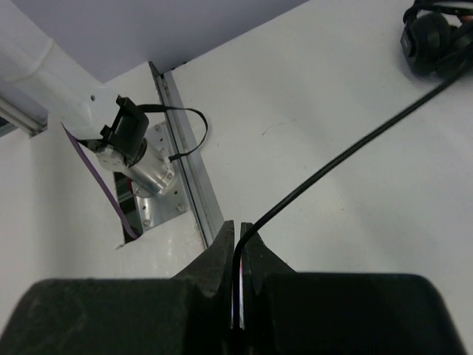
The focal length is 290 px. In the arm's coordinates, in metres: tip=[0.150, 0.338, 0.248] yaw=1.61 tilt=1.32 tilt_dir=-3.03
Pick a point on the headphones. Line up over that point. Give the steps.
Headphones: at (436, 46)
Spot straight below the gripper: (292, 284)
Error right in the image ≈ 0.234 m
Error up in the image ≈ 0.298 m
Image right, in the arm's axes = (cos(yaw), sin(yaw)) = (cos(1.61), sin(1.61)) = (-0.039, 0.999)
Image up, in the arm's axes = (-sin(yaw), cos(yaw)) = (-0.999, -0.039)
Move = error right * image right + error up * image up = 0.234 * (-0.039, 0.999) + 0.298 * (-0.999, -0.039) = (-0.307, 0.222) m
Goal = tip + move = (0.150, 0.338) + (-0.307, 0.222) = (-0.157, 0.560) m
Distance to move = sqrt((-0.307)^2 + 0.222^2) = 0.379 m
Lined up before moving (within 0.02 m)? 0.379 >= 0.02, so no
